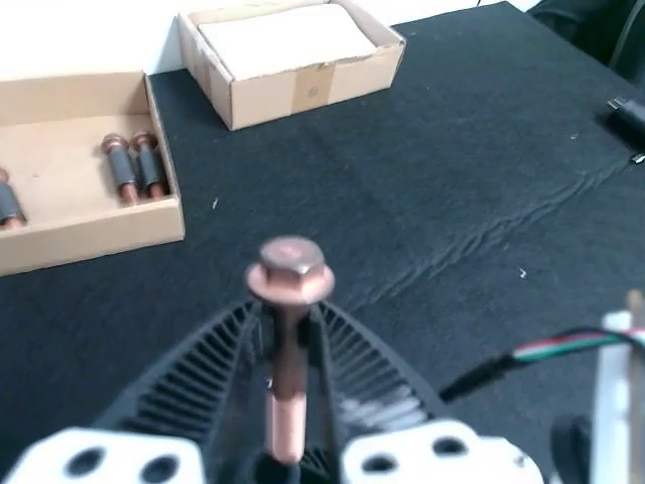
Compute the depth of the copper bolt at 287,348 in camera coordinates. approximately 0.12 meters
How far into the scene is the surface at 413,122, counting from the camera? approximately 0.44 meters
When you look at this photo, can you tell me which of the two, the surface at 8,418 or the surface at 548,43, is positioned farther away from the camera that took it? the surface at 548,43
